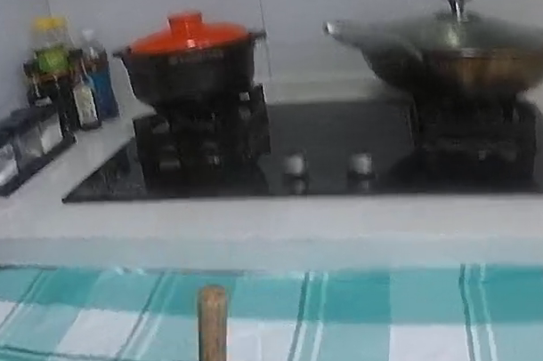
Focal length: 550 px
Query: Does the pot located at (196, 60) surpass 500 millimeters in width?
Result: no
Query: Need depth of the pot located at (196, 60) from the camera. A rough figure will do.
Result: 763 millimeters
